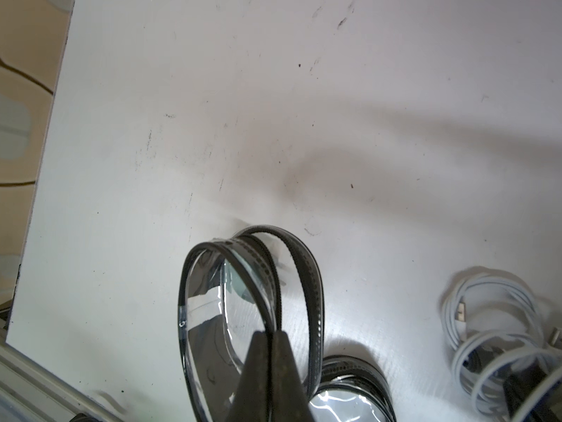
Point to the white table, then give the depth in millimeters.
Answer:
(335, 109), 206 millimeters

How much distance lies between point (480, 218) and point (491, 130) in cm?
6.2

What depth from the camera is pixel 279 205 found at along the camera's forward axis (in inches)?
8.56

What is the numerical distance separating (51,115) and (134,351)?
0.928ft

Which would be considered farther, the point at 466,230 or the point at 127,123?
the point at 127,123

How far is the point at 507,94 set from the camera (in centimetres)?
18.2

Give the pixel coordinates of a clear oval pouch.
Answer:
(311, 277)

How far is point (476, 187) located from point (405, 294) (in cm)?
9.4

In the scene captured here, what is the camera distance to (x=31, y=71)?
285 mm

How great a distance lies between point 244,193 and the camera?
0.735 feet

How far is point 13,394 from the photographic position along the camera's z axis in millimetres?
283

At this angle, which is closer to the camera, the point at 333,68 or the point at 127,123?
the point at 333,68

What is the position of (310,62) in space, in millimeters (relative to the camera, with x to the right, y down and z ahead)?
(26, -124, 210)

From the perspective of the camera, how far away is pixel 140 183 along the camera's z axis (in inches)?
9.77

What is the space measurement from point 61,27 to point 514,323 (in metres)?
0.565

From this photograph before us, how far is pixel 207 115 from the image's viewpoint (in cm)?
23.1

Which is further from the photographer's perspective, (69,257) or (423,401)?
(69,257)

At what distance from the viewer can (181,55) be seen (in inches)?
9.32

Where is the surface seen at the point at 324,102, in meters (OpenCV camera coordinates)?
(0.037, -0.089, 0.208)
